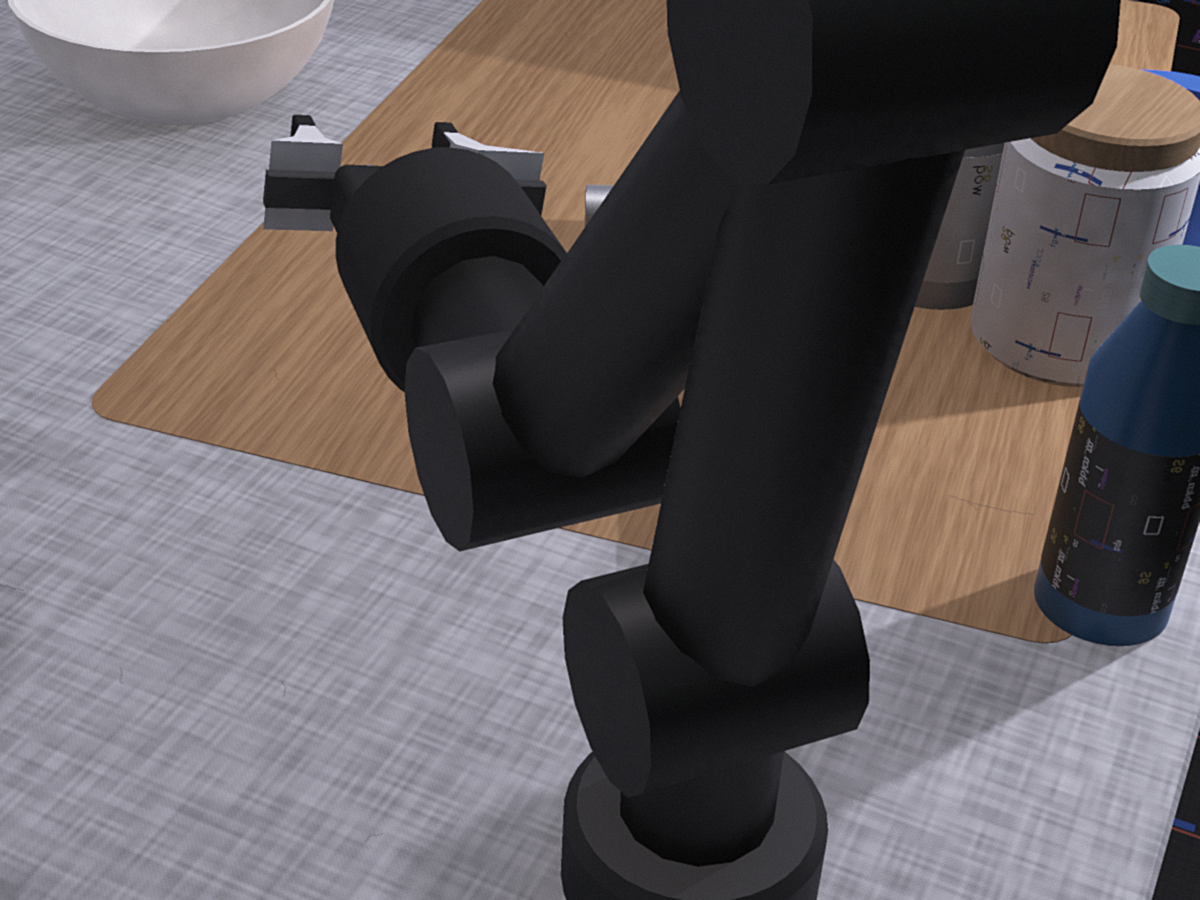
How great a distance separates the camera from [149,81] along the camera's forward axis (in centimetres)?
90.6

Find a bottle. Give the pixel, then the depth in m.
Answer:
(1131, 469), 0.618 m

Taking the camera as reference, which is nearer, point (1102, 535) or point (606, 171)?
point (1102, 535)

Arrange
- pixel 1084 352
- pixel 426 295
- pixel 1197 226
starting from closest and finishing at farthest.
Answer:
1. pixel 426 295
2. pixel 1084 352
3. pixel 1197 226

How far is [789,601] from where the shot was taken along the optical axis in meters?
0.459

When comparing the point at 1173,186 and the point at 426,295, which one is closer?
the point at 426,295

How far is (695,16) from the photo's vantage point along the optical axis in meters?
0.359

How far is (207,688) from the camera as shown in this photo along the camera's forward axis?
0.628 m

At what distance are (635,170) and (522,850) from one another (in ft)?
0.827

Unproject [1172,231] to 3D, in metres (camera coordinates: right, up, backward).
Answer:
(0.242, 0.092, -0.757)

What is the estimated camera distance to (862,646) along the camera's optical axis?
1.619 feet

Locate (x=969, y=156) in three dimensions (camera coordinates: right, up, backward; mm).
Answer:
(165, 131, -800)

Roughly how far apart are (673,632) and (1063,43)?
197 mm

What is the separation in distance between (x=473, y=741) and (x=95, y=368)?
27.9 centimetres

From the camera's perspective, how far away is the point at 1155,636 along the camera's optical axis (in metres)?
0.669

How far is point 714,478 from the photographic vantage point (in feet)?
1.410

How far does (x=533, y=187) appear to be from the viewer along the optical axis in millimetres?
696

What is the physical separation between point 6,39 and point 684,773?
745 mm
